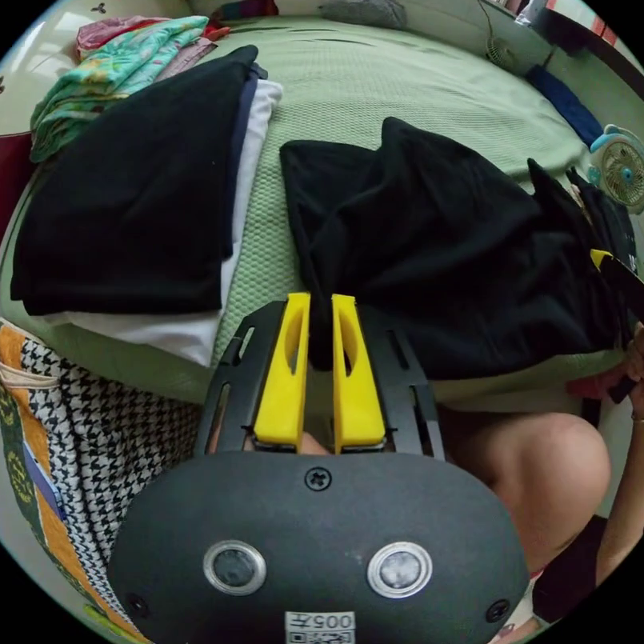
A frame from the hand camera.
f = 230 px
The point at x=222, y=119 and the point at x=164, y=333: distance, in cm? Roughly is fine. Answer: About 22 centimetres
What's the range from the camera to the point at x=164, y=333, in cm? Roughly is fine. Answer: About 18 centimetres
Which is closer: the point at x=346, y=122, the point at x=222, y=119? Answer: The point at x=222, y=119
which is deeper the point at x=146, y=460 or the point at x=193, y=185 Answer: The point at x=146, y=460
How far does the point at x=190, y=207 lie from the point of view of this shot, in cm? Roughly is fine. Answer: About 16 centimetres
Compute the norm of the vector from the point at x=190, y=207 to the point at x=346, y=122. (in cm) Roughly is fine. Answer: About 24 centimetres
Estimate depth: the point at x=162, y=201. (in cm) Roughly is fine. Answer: About 15 centimetres
